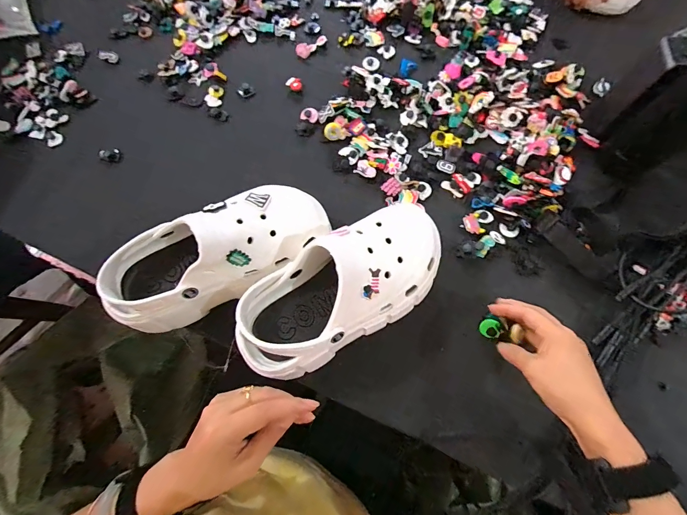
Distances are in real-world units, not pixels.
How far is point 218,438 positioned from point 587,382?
1.036 ft

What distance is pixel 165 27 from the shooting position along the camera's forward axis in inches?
21.37

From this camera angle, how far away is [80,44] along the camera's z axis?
0.52 m

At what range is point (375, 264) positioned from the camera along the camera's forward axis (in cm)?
33.5

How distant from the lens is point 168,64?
20.39 inches

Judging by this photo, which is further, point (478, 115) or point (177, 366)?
point (177, 366)

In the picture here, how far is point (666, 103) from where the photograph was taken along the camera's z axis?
0.43 meters

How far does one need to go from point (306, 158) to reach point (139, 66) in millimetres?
302

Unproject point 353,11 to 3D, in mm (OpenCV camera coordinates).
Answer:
(17, -418, 562)

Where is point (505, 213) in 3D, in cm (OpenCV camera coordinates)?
(21.5, -5.9, 44.6)

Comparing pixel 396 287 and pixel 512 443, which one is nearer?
pixel 396 287

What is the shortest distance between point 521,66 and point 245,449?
2.081 ft

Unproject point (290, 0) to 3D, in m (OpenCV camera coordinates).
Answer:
(-0.090, -0.442, 0.568)

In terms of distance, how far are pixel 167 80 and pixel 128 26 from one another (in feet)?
0.49

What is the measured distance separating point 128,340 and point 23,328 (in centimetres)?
53.1

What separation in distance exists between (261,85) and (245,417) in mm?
469

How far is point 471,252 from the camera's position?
430 millimetres

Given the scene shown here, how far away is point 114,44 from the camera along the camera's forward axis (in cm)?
54.5

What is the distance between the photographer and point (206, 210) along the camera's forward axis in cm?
34.4

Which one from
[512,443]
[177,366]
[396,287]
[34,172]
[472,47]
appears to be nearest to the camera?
[396,287]

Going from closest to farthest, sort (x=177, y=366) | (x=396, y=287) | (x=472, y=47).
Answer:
(x=396, y=287) < (x=472, y=47) < (x=177, y=366)

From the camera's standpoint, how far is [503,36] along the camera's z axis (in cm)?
54.0
